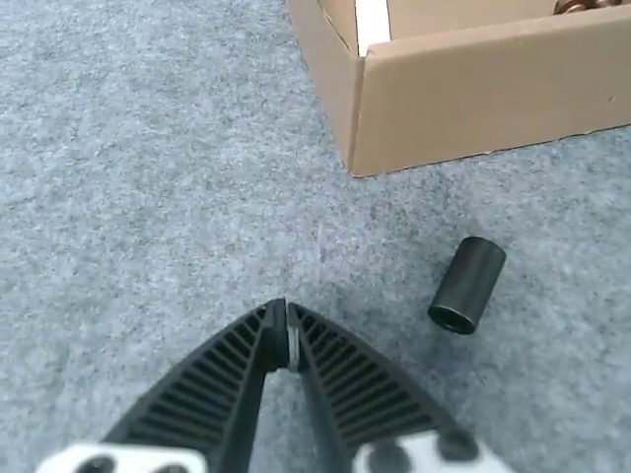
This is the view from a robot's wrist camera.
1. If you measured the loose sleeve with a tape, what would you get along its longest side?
3.8 cm.
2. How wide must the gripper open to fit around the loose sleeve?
1.7 cm.
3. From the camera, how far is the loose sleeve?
16.2 cm.
